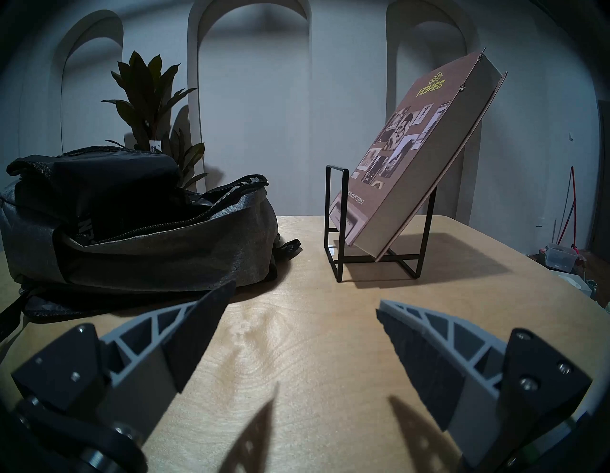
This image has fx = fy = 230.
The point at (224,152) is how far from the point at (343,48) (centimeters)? about 106.9 cm
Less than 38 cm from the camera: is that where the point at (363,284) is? yes
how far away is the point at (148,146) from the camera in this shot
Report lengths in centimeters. about 126.8 cm
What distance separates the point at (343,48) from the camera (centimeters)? about 132.4 cm
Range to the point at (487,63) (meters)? about 0.197 m
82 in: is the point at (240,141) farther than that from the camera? no
